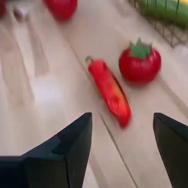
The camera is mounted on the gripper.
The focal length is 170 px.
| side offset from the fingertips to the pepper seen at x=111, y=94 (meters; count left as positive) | 0.01 |
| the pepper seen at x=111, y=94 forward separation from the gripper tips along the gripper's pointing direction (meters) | 0.14 |
